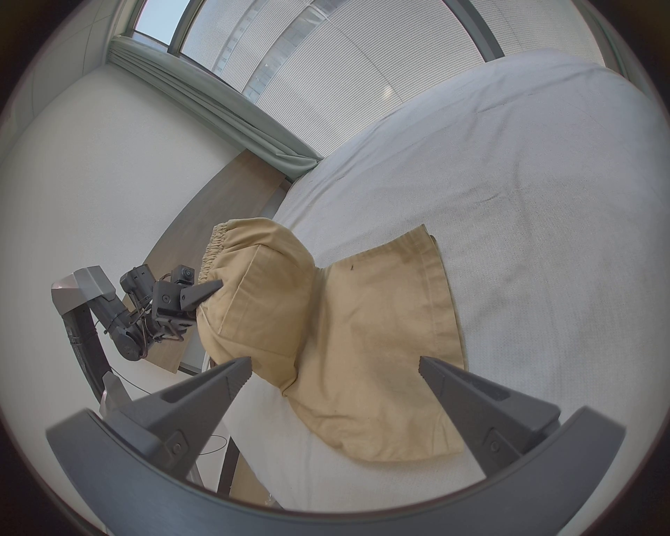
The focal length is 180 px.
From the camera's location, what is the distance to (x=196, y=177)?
2.960 feet

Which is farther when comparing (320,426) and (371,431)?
(320,426)

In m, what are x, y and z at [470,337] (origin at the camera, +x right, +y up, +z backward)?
(0.123, -0.062, -0.132)

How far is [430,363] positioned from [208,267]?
0.252 meters

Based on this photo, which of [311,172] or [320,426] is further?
[311,172]

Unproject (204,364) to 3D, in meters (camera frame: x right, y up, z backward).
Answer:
(-0.597, -0.441, -0.661)

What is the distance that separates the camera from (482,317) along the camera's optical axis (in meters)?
0.133

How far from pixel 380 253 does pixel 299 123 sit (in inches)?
51.10

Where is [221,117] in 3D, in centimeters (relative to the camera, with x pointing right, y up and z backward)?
(-76.4, 103.1, -87.5)

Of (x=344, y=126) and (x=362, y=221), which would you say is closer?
(x=362, y=221)

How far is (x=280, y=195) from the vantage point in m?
1.287

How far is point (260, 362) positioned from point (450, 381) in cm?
20.3

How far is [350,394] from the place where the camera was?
179mm

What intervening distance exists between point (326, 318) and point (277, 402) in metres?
0.173

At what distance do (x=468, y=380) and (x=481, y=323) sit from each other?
108 mm

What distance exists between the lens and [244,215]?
3.488 ft

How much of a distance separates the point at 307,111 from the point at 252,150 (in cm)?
46.4

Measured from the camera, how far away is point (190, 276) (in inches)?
9.17

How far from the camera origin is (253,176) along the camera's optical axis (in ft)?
3.741

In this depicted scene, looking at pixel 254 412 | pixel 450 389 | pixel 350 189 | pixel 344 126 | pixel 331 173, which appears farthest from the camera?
pixel 344 126

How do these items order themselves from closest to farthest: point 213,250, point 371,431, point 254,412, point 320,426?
point 371,431 → point 320,426 → point 213,250 → point 254,412

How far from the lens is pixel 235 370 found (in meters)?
0.074

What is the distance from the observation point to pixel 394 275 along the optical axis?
8.97 inches
